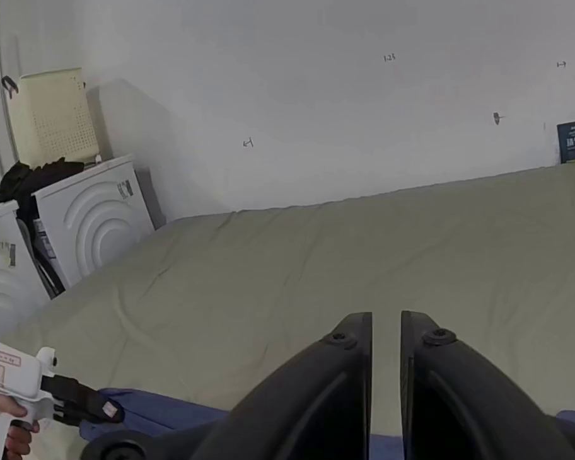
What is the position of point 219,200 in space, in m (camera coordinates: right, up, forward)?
(-0.316, 0.126, 1.644)

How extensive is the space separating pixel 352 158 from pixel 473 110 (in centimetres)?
48.2

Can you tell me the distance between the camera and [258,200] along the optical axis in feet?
5.092

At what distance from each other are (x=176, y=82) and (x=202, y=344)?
1.233 metres

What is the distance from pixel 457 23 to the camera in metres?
0.957

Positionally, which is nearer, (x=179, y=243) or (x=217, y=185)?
(x=179, y=243)

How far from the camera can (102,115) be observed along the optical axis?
1.779 meters

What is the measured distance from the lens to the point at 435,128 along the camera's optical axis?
1.139 m

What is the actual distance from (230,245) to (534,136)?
1098 millimetres

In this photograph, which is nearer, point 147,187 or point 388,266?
point 388,266

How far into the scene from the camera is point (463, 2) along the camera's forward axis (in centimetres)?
91.7

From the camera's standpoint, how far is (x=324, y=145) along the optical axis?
4.372 ft

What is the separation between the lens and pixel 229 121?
1.458 meters

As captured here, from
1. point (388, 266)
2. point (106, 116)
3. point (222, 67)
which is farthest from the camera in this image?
point (106, 116)

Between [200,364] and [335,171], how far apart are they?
93.7cm

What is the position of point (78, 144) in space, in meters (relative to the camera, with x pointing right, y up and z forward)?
(-1.050, 0.358, 1.580)

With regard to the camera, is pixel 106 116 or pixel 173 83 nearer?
pixel 173 83

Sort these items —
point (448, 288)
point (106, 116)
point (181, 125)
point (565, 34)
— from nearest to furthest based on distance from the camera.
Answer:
point (448, 288), point (565, 34), point (181, 125), point (106, 116)

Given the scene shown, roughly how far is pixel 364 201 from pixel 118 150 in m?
1.380

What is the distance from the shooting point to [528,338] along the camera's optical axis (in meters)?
0.411

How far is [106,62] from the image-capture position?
5.350 ft

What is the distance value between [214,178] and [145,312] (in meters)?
0.867

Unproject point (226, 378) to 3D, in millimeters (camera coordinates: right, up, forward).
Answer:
(-109, -243, 567)
